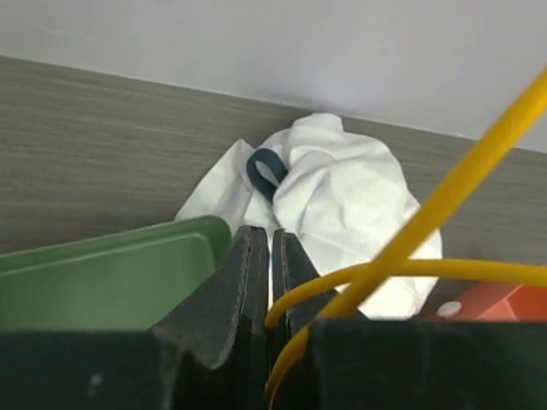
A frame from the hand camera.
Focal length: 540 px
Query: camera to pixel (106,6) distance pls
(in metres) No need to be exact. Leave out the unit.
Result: 0.34
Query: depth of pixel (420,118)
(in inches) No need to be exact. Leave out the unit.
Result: 20
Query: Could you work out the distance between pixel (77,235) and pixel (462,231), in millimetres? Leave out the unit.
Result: 351
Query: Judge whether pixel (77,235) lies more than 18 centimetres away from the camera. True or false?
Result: True.
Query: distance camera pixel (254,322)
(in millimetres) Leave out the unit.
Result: 82
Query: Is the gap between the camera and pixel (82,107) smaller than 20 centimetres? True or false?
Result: False.
